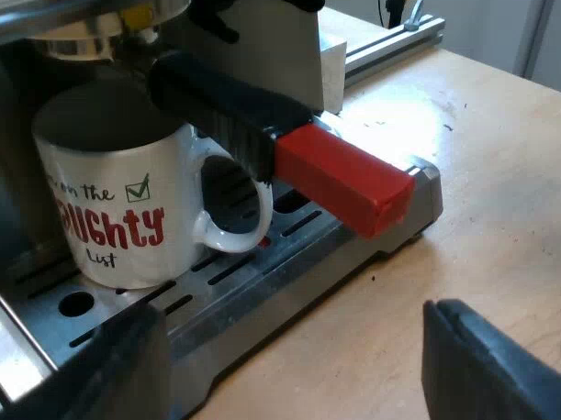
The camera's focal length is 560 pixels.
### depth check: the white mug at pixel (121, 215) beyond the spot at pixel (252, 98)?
Yes.

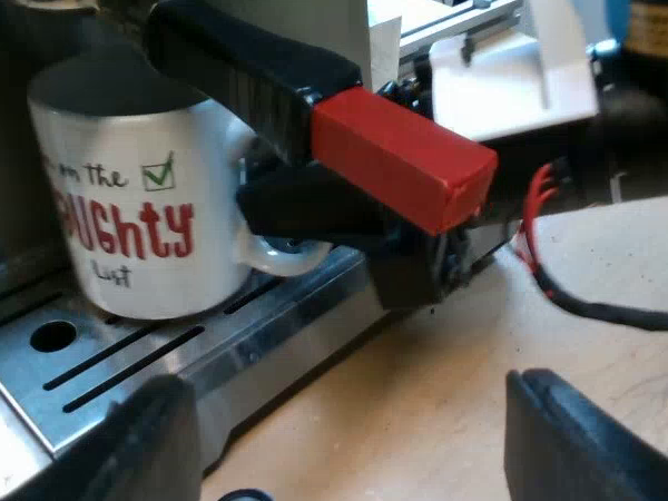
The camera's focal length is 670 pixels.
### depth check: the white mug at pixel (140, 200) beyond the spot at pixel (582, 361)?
No.

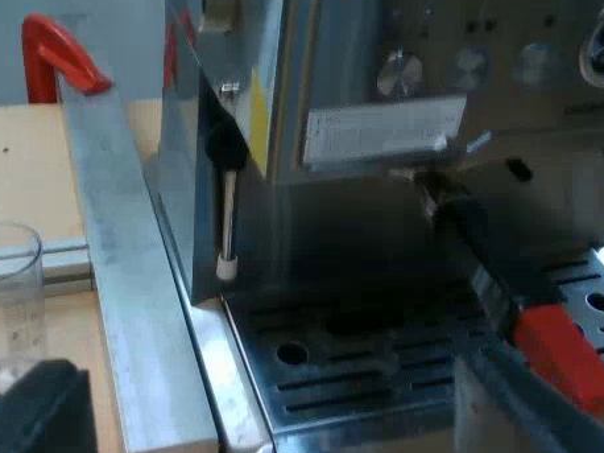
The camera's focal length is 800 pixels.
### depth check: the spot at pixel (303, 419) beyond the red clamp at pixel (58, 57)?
No.

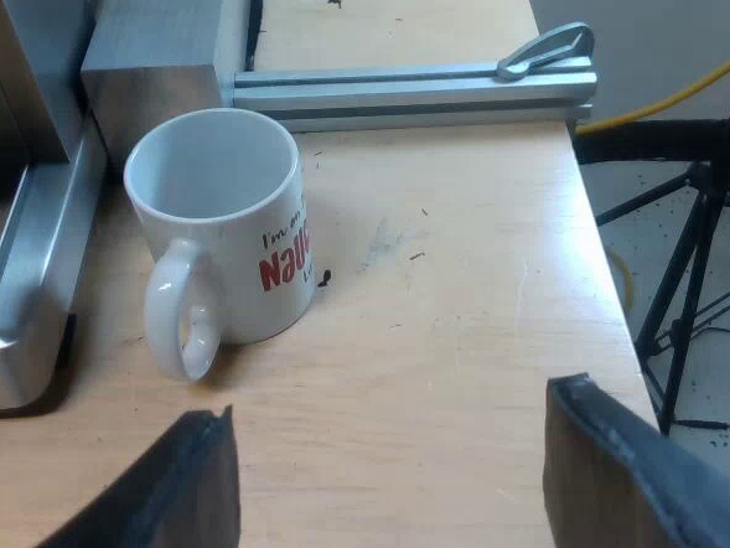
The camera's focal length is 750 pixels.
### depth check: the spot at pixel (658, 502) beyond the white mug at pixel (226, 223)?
No.

